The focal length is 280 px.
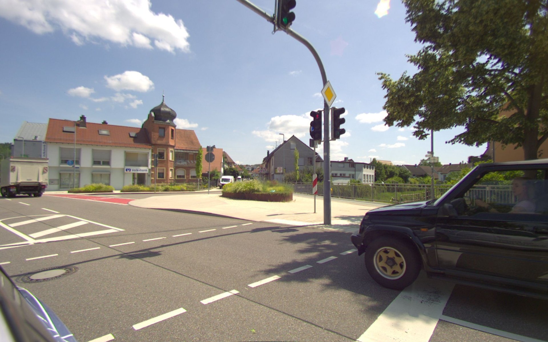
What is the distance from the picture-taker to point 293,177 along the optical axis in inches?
1889

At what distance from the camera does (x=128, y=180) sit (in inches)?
1593

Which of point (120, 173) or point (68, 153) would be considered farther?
point (120, 173)

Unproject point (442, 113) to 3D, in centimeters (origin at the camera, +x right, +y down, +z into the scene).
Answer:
(616, -195, 1015)

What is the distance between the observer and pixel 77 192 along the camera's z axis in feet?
98.5

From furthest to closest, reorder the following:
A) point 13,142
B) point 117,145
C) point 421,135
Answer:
1. point 13,142
2. point 117,145
3. point 421,135

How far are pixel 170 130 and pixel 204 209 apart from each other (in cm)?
3498

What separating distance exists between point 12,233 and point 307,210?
9844 millimetres

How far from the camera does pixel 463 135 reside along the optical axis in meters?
8.77

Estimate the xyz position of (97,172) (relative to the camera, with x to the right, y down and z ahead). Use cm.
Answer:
(-2318, 29, 3827)

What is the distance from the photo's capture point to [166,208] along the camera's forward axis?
13586mm

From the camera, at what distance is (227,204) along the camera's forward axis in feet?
46.1

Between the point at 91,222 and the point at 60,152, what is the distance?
3332cm

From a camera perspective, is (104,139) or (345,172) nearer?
(104,139)

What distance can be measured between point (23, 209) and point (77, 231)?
925cm

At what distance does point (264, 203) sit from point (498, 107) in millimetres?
10524

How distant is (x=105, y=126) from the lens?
42.3 metres

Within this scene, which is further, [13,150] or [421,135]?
[13,150]

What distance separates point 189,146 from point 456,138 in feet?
146

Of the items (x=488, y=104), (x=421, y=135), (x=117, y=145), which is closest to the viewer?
(x=488, y=104)

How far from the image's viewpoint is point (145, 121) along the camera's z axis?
45.3 meters

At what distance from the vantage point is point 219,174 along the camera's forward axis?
6301cm

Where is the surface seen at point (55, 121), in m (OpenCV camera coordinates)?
(-29.27, -6.39, 38.87)
